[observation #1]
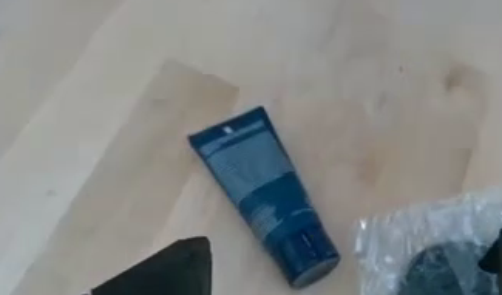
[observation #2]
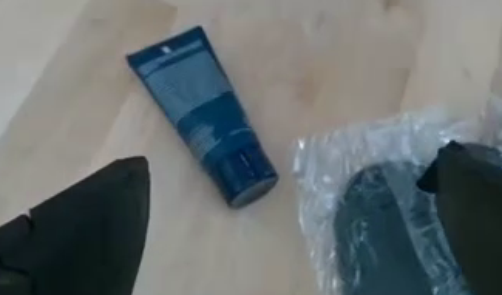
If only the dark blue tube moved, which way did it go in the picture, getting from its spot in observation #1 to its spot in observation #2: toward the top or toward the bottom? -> Toward the top
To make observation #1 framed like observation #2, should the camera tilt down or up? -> Down
